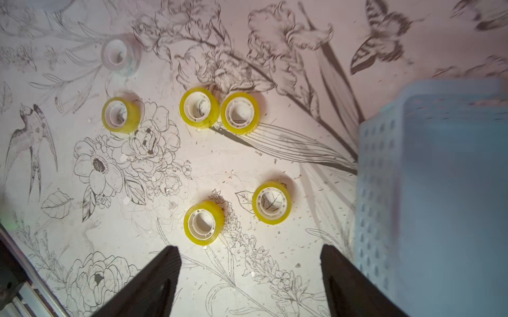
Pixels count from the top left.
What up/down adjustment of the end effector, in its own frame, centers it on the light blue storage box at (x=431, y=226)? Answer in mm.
68 millimeters down.
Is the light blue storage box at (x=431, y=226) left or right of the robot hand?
Right.
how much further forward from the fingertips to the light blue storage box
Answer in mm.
86 millimeters.
